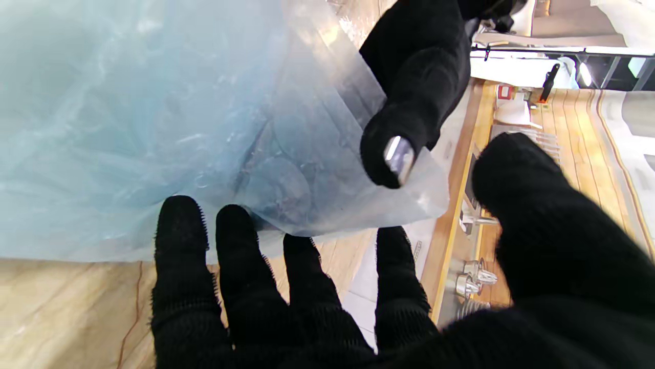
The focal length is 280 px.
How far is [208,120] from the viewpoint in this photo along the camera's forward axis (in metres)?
0.152

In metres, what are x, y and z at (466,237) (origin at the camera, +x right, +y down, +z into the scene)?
(0.287, 0.109, 0.574)

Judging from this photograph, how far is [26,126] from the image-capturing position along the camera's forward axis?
3.65 inches

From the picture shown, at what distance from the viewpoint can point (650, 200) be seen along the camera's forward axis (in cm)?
51.5

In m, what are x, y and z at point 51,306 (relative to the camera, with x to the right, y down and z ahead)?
(-0.116, 0.052, 0.116)

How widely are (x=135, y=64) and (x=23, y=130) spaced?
46 millimetres

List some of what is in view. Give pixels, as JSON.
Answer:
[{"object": "film", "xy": [128, 102]}]

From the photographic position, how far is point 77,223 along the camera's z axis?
0.112 m

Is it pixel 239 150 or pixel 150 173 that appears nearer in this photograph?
pixel 150 173

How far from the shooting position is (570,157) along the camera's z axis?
65.1cm

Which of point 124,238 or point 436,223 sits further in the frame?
point 436,223

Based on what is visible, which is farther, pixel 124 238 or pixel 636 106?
pixel 636 106

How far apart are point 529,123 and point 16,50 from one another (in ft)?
3.222

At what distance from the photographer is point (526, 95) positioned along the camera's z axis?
0.892m

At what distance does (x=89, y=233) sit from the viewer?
0.117 m

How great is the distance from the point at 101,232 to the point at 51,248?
16 mm

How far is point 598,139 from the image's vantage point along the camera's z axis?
678 mm

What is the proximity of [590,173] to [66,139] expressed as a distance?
0.833 metres
